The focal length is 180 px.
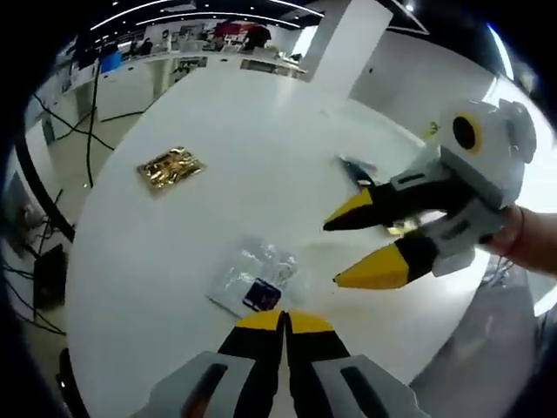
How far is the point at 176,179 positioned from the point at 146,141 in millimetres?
109

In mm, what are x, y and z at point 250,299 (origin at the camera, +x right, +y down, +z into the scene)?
(-25, 50, 119)

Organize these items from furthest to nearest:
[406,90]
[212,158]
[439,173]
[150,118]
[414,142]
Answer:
[406,90] → [414,142] → [150,118] → [212,158] → [439,173]

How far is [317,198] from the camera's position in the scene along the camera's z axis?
0.662 ft

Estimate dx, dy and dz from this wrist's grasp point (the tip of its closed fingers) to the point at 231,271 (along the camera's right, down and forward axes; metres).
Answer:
(-0.038, -0.018, 0.004)

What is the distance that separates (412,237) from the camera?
98 millimetres

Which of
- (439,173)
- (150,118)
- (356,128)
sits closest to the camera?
(439,173)

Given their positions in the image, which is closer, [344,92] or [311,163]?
[311,163]

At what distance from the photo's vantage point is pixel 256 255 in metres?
0.142

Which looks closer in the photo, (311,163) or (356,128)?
(311,163)

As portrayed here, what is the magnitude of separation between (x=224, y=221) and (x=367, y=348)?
0.165 m

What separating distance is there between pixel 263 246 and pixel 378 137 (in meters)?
0.545

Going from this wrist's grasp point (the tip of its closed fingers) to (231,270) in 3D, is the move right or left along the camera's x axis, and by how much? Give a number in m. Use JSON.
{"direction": "left", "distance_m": 0.037}

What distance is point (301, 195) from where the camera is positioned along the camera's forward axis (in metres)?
0.197

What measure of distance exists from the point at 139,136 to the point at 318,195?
27.0cm

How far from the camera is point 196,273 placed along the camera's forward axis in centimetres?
11.9

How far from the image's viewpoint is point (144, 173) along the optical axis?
148 millimetres

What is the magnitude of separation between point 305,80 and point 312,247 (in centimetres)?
287.8

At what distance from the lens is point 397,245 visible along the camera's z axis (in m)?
0.101

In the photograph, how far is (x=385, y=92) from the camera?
2051 millimetres

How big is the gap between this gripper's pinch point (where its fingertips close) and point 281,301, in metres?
0.005

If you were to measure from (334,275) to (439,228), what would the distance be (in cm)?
9.6

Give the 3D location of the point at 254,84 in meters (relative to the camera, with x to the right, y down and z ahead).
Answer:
(-0.104, -0.466, 0.461)

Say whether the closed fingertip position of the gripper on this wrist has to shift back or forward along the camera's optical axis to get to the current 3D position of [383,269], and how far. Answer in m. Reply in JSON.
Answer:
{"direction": "back", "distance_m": 0.027}

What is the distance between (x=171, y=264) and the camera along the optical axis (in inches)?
4.54

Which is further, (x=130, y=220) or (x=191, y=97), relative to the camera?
(x=191, y=97)

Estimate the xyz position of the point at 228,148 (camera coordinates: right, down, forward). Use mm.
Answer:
(-73, -99, 209)
